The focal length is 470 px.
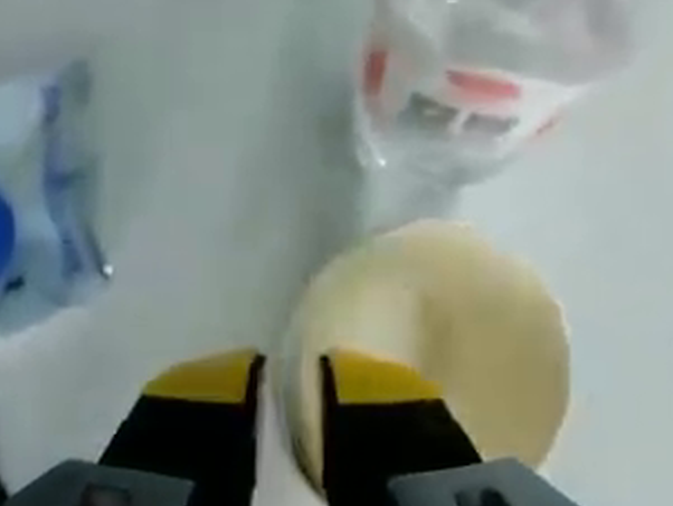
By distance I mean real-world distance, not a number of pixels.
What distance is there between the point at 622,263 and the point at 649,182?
4.3 centimetres

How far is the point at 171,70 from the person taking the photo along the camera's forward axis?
183 millimetres

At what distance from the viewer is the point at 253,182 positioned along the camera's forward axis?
0.180 m

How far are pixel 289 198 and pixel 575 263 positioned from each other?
0.401 ft

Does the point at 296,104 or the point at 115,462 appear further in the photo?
the point at 296,104

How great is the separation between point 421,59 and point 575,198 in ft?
0.442

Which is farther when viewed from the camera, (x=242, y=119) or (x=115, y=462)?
(x=242, y=119)

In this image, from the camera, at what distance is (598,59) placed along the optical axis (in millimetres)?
71

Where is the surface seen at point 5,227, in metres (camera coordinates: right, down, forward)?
(-0.136, -0.004, 0.163)

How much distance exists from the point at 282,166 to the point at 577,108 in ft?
0.448

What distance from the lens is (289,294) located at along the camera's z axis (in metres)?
0.177

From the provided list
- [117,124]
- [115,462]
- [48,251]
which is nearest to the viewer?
[115,462]

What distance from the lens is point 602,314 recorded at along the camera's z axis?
18.2cm

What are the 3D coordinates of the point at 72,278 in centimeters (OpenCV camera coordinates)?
(-9.7, 1.4, 15.8)

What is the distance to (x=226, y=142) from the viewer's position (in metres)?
0.181

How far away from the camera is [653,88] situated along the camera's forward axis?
196 millimetres

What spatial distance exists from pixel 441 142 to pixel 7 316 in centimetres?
16.9

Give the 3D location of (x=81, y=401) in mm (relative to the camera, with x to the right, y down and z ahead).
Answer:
(-99, 66, 167)

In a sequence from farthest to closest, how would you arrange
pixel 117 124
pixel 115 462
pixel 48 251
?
pixel 117 124 > pixel 48 251 > pixel 115 462

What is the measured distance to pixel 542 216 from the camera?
7.29 inches

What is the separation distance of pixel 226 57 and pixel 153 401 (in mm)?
149

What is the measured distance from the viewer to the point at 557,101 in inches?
3.33

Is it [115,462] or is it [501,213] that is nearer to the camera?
[115,462]
